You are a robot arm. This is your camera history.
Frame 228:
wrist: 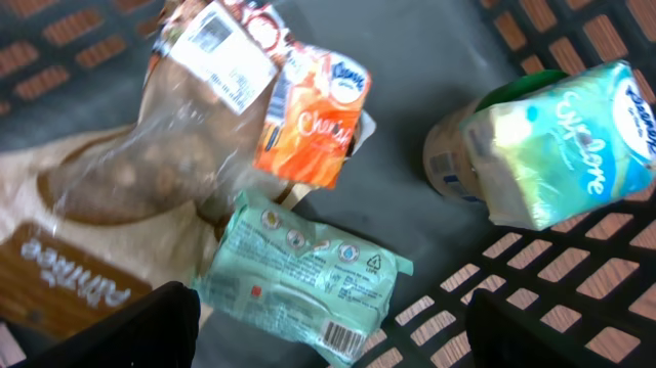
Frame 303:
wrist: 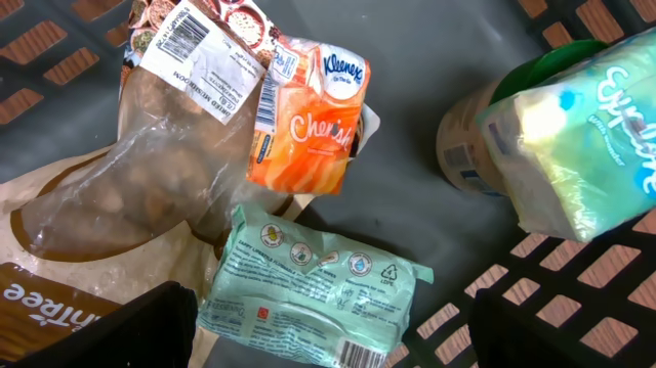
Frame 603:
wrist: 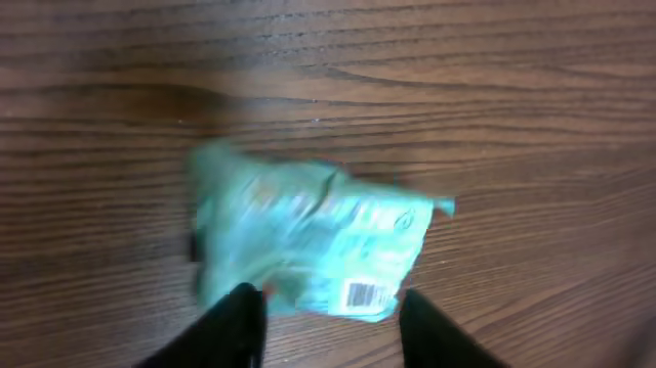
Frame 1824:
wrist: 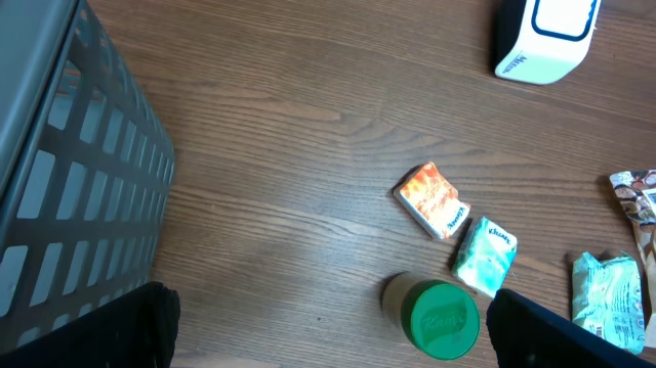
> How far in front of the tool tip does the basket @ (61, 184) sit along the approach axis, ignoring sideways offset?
5.3 cm
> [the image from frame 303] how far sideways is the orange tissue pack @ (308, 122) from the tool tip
0.9 cm to the left
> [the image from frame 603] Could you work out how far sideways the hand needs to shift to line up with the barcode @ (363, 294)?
1.8 cm to the right
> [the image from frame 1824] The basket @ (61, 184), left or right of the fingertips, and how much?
11.2 cm to the left
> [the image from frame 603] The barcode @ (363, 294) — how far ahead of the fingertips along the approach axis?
5.6 cm
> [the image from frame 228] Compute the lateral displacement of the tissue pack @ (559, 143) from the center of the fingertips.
9.2 cm to the right
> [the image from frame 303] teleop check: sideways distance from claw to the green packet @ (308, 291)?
1.0 cm to the left
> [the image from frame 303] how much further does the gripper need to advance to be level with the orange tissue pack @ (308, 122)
8.4 cm
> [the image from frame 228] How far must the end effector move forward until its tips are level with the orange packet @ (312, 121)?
10.3 cm
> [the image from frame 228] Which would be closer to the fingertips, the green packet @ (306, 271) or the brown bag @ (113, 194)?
the green packet
